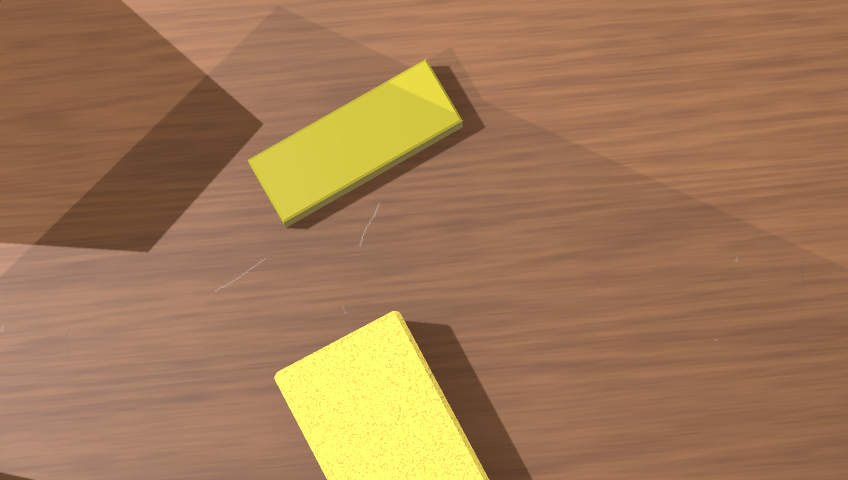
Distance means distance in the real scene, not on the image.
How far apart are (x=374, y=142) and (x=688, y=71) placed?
13.5cm

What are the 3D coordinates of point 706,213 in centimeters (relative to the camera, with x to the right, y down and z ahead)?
(11.6, -1.1, 103.9)

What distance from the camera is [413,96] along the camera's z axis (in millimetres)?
1030

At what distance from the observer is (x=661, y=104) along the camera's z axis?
3.430 ft

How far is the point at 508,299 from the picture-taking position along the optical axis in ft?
3.39

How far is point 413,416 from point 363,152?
0.11 meters

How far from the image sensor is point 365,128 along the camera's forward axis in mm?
1028

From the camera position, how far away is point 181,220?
40.92 inches

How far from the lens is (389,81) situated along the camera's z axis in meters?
1.03

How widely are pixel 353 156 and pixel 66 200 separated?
121 mm

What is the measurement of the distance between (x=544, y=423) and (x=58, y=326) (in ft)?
0.67

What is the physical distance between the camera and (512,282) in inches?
40.74

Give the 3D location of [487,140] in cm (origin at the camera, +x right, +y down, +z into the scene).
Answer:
(2.6, -4.1, 104.4)

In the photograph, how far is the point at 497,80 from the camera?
3.436 ft
